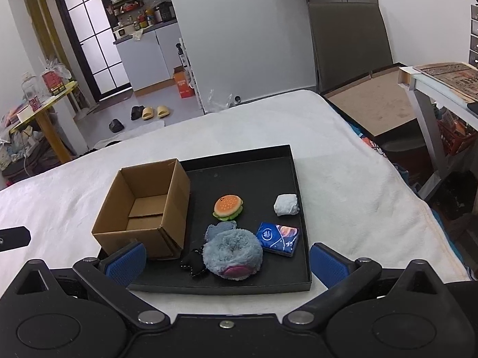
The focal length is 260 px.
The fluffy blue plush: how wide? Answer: 3.8 inches
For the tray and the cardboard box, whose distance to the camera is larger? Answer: The cardboard box
